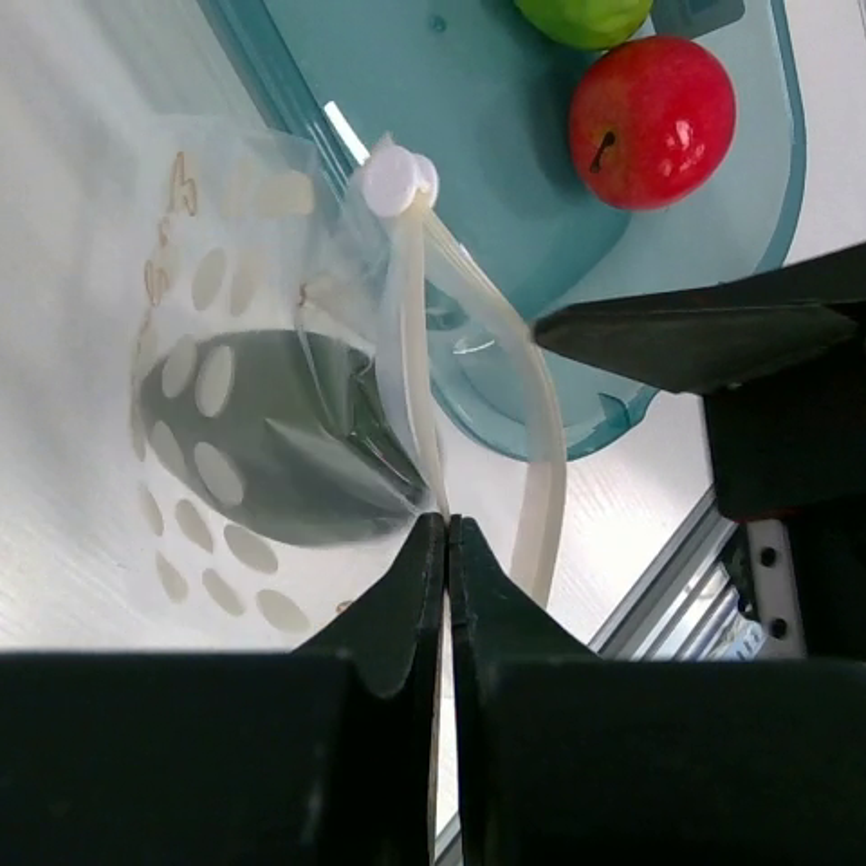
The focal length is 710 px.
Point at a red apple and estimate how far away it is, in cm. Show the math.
Position in the image: (652, 107)
Edge pixels: (569, 122), (733, 122)
Apparent span = 733 - 569 = 164 px
Real span ≈ 7.8 cm
Depth = focal length × real span / apparent span = 710 × 7.8 / 164 = 33.8 cm
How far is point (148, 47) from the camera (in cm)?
26.0
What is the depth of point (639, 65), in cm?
32.0
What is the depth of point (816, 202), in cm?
51.2
